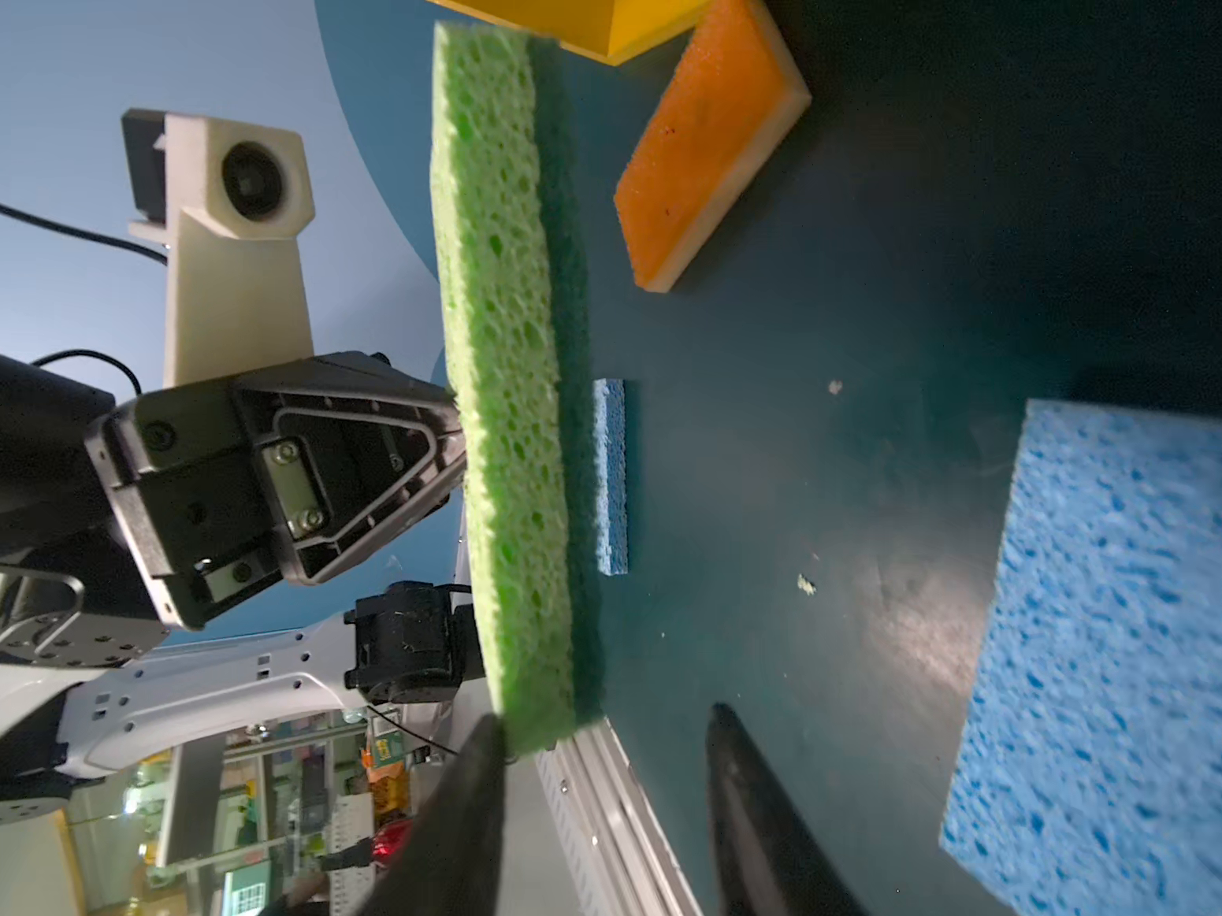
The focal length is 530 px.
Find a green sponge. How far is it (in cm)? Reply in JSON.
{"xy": [504, 198], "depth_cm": 8.5}
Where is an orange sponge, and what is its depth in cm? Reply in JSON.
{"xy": [735, 100], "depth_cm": 22.7}
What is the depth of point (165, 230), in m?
0.162
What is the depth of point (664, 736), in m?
0.303
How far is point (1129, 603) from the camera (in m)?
0.116
